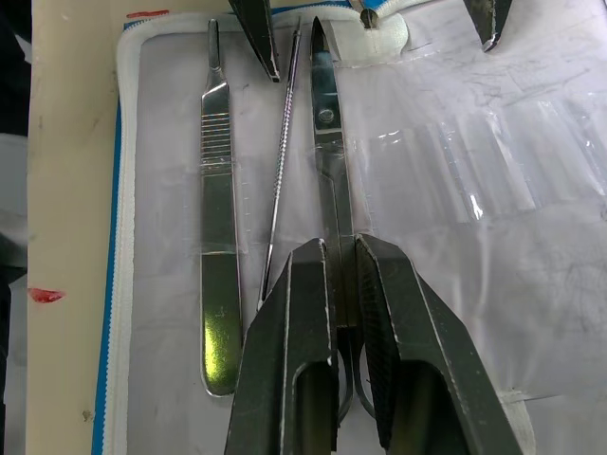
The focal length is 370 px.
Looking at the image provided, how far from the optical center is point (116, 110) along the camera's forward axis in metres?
0.119

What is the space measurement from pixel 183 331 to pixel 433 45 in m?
0.116

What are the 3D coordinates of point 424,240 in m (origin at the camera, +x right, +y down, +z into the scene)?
(0.032, 0.004, 0.097)

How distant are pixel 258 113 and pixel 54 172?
0.064 m

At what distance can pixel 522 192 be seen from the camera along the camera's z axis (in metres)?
0.101

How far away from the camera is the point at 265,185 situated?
4.12 inches

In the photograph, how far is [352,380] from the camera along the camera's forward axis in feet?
0.292

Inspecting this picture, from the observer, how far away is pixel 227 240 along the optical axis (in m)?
0.099

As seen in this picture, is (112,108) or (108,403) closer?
(108,403)

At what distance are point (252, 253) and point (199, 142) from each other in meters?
0.037

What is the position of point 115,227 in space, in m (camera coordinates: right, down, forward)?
(-0.053, 0.001, 0.103)

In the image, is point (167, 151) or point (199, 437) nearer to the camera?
point (199, 437)

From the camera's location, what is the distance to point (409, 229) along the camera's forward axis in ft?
0.321

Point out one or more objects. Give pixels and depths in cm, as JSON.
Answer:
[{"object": "scissors", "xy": [330, 180], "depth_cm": 10.4}]

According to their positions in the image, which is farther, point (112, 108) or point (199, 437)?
point (112, 108)

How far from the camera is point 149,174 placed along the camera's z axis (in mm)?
105

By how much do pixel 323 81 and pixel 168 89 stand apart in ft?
0.160

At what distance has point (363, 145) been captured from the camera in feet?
0.353
